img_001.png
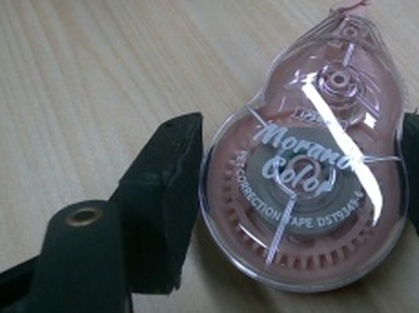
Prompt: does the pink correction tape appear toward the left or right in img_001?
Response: Right

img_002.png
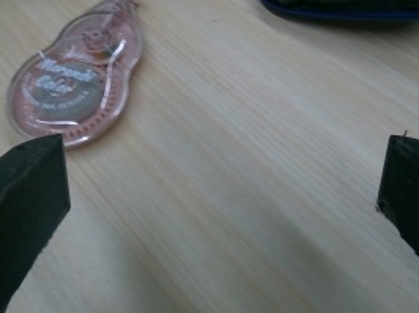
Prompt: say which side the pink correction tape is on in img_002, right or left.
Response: Left

